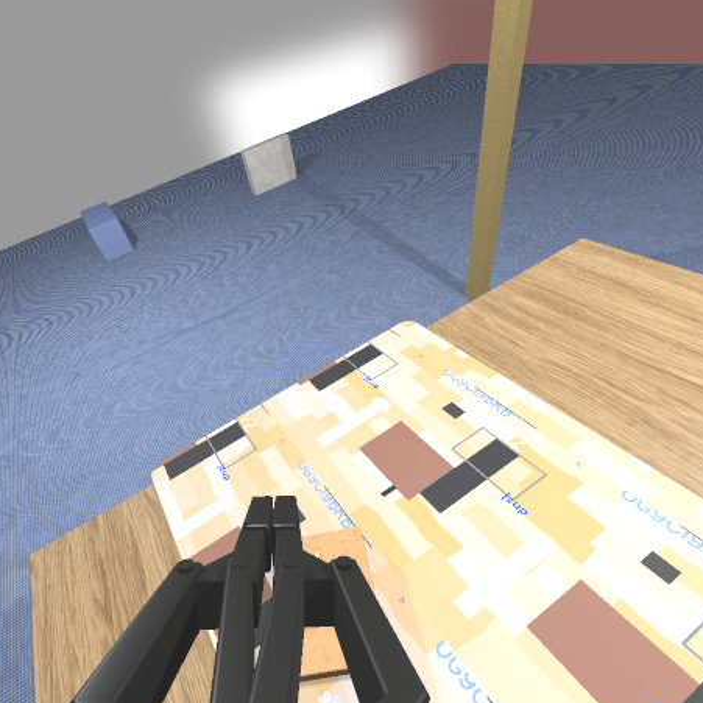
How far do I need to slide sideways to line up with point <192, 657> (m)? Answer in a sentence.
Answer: Seen from the wrist camera, point <192, 657> is offset from the fingertips by 0.074 m to the left.
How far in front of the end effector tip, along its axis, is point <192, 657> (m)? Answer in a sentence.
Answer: Moving straight along its axis, the tool tip reaches the level of point <192, 657> after 0.116 m.
